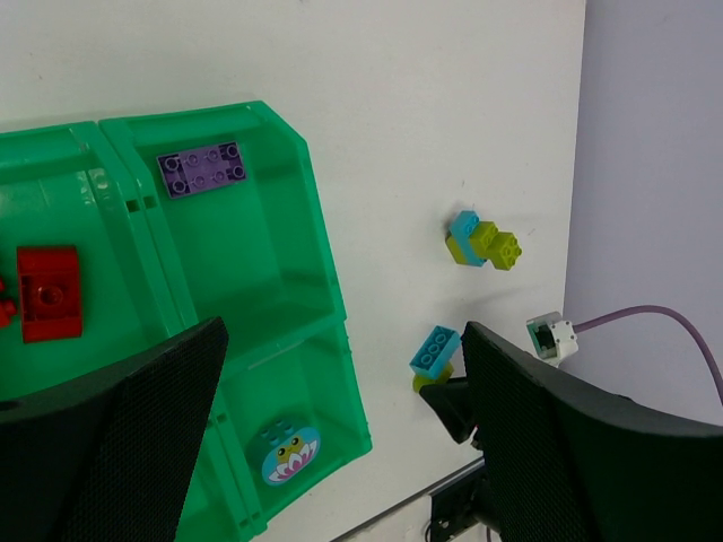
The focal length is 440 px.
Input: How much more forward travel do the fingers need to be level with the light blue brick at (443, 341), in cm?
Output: 19.5 cm
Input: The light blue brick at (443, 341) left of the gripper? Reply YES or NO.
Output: NO
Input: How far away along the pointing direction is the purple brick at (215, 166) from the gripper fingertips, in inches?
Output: 7.7 in
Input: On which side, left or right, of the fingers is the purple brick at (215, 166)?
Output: Left
